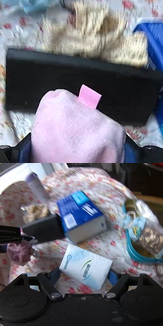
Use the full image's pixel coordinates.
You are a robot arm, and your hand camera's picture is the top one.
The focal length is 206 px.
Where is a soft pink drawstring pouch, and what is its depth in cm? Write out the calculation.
Pixel: (74, 141)
Edge pixels: (31, 144), (125, 143)
Span in pixels = √((125 - 31)² + (144 - 143)²) = 94 px
Physical span ≈ 5.8 cm
Depth = focal length × physical span / span in pixels = 206 × 5.8 / 94 = 12.7 cm
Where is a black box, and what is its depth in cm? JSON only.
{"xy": [58, 73], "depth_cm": 18.7}
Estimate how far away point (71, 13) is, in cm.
17.6
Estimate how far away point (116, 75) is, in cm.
19.0
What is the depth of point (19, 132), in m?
0.207
